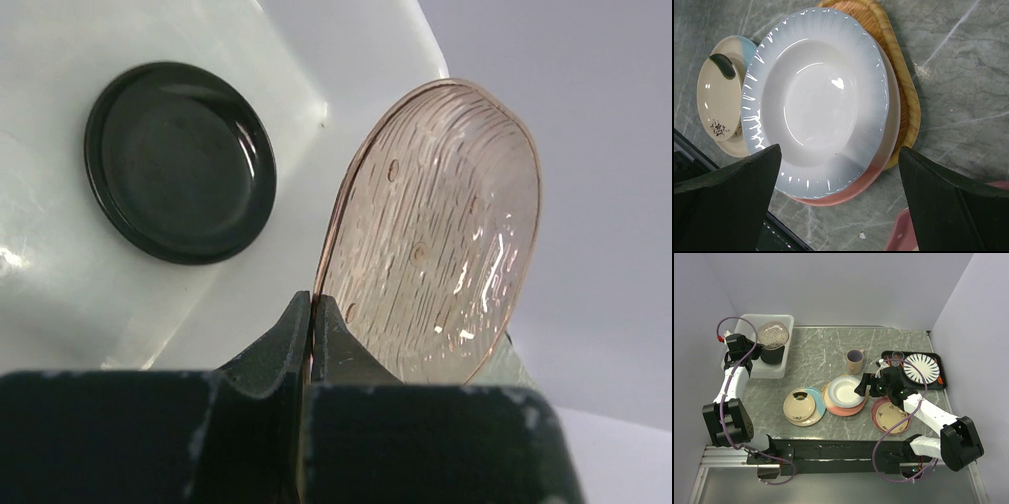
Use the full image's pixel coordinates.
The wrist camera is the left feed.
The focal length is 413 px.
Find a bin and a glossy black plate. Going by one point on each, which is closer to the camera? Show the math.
Bin: at (62, 304), depth: about 26.2 cm
Glossy black plate: at (179, 163), depth: about 30.9 cm
Compare the depths: 26.2 < 30.9
Closer to the camera: bin
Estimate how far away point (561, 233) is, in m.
0.54
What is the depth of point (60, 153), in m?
0.26
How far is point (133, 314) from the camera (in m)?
0.29
